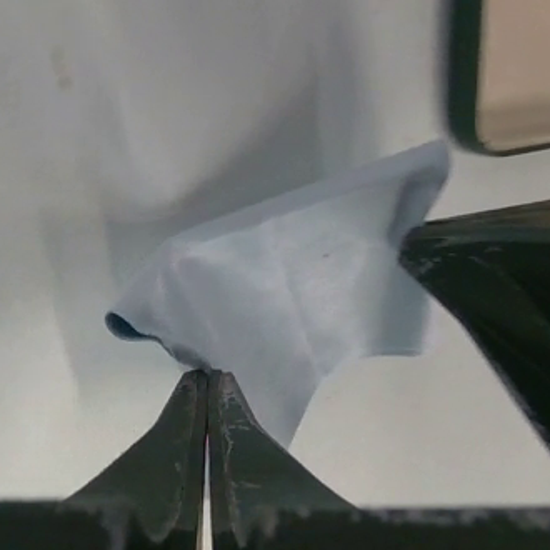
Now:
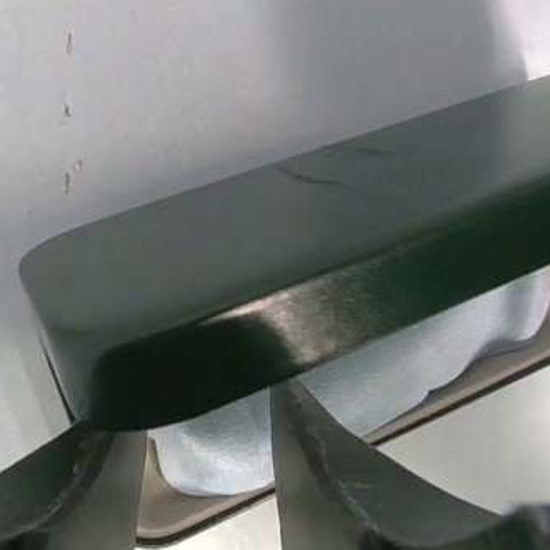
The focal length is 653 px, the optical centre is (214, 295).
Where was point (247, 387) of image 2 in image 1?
moved
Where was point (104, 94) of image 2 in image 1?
out of view
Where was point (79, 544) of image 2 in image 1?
on the gripper
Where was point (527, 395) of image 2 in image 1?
out of view
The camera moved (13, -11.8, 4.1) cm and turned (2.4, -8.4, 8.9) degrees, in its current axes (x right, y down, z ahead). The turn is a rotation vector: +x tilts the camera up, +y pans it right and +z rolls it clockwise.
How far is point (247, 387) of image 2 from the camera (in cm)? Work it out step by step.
Same point in image 1: it moved, so can't triangulate
Depth ≈ 8.6 cm
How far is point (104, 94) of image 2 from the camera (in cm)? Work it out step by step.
Same point in image 1: out of view, so can't triangulate
Depth ≈ 15.2 cm
